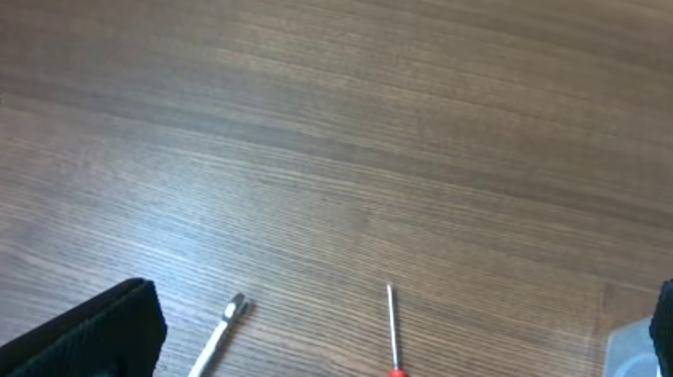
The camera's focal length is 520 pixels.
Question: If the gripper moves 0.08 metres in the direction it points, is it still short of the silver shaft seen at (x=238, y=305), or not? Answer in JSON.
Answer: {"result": true}

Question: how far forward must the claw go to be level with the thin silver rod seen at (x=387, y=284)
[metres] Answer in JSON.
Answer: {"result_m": 0.184}

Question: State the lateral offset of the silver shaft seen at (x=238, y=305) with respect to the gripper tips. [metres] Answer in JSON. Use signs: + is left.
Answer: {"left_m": 0.107}

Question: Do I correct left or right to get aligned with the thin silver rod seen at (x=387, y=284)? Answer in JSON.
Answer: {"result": "left"}

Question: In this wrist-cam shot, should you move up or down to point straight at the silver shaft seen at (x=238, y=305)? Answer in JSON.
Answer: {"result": "down"}

